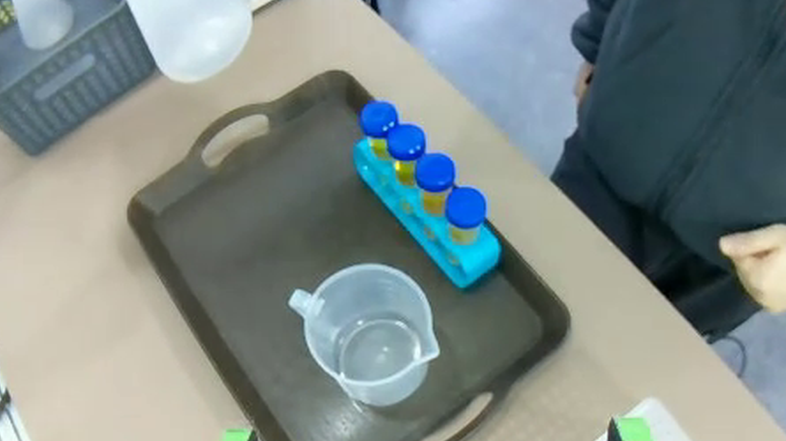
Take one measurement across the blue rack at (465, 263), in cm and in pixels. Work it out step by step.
Actual span ≈ 17.5 cm
Edges: (358, 142), (488, 272)
Span in pixels = √((488 - 358)² + (272 - 142)²) = 184 px
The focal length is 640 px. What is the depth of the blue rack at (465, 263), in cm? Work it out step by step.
Distance from the camera = focal length × actual span / span in pixels = 640 × 17.5 / 184 = 60.9 cm
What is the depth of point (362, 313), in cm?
55.7
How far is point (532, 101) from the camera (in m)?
1.807
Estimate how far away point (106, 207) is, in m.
0.658
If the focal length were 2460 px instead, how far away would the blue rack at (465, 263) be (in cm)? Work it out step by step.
Distance from the camera = focal length × actual span / span in pixels = 2460 × 17.5 / 184 = 234.0 cm
